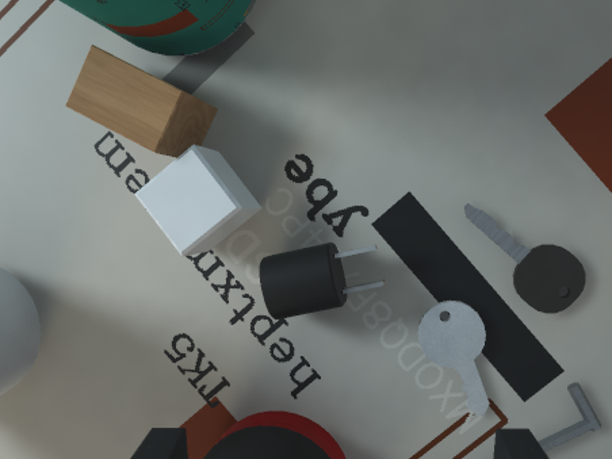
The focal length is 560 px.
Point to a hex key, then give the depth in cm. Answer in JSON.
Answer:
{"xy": [570, 431], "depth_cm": 19.1}

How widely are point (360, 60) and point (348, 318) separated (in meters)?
0.096

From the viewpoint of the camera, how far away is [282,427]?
0.200 metres

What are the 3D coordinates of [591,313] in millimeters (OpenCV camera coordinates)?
(103, 30, 192)

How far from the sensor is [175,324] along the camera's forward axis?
0.728 ft

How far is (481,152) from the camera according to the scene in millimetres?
197

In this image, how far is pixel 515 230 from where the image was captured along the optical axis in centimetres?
19.6

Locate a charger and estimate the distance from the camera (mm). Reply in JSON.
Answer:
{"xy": [308, 280], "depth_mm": 183}

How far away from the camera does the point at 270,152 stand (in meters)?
0.212

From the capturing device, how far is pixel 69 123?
0.744 ft

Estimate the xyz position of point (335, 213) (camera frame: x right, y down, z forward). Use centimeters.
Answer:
(1.1, -0.6, 20.8)

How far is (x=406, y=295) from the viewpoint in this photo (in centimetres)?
20.4

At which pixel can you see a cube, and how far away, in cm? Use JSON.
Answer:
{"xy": [198, 201], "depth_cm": 19.0}

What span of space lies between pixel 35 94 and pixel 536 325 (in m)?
0.211

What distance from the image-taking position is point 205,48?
0.684 feet

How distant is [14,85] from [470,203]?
18.2 cm

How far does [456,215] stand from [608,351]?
0.074 m

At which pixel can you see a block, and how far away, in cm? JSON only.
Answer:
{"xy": [140, 104], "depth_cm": 18.6}
